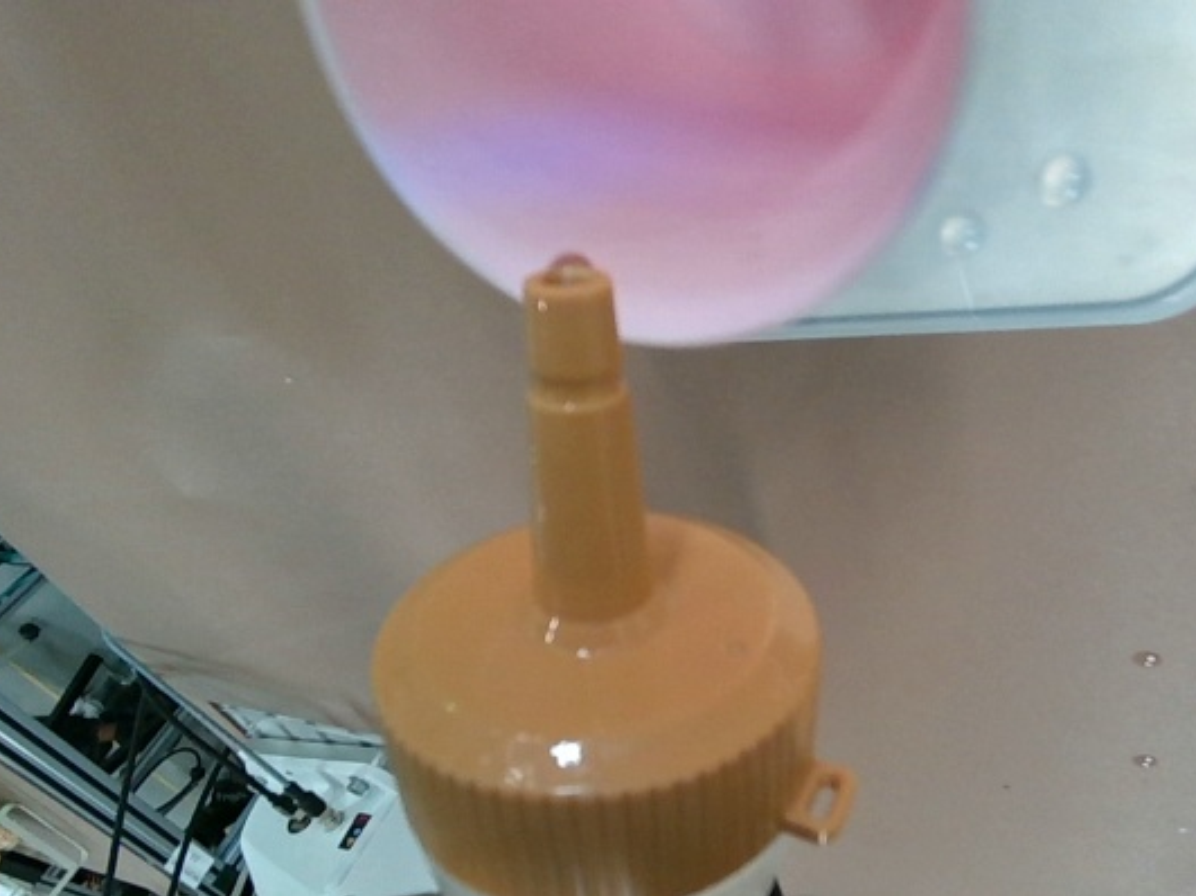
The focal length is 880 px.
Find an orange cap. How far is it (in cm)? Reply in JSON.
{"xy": [600, 676], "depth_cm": 8.9}
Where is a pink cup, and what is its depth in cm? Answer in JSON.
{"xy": [724, 151], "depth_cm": 16.5}
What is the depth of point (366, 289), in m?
0.300
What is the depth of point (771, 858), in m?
0.101
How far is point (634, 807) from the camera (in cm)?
8.2
